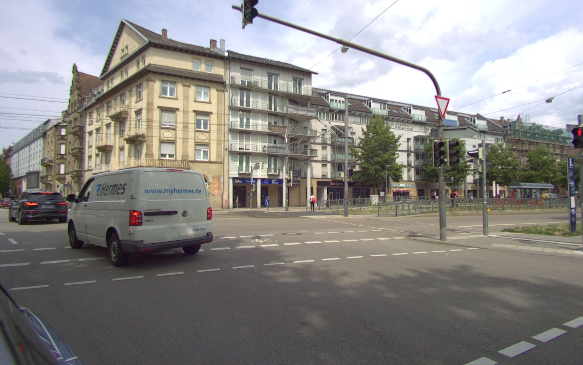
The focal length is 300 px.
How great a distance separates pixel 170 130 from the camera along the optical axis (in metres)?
35.7

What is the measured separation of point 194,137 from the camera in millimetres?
36459

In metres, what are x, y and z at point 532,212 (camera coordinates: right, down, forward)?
(22.11, 2.70, 27.32)

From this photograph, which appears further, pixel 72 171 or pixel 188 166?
pixel 72 171

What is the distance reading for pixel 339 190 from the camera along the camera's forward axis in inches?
1962

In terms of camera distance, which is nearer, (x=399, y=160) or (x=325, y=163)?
(x=325, y=163)

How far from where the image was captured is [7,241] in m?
10.4

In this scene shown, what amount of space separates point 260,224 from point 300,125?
1236 inches

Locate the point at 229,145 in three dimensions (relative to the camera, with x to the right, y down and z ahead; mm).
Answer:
(-7305, -4362, 38306)

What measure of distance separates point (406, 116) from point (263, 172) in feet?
110

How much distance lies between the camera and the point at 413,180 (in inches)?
2217

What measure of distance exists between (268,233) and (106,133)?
135 ft

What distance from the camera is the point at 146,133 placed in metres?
34.5

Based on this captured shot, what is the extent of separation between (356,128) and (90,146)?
43493 millimetres

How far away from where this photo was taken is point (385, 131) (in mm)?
44627

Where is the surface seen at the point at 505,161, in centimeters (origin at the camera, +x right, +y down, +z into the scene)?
(4175, -368, 5789)

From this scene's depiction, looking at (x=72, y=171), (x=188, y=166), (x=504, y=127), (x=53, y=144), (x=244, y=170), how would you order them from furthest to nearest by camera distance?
(x=504, y=127), (x=53, y=144), (x=72, y=171), (x=244, y=170), (x=188, y=166)

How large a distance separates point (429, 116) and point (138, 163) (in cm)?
5459

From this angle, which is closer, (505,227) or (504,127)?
(505,227)

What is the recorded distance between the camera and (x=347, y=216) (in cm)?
2434

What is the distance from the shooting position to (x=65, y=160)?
56.9m

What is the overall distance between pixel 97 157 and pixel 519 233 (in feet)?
166

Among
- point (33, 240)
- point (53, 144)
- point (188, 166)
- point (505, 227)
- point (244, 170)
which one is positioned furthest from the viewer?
point (53, 144)
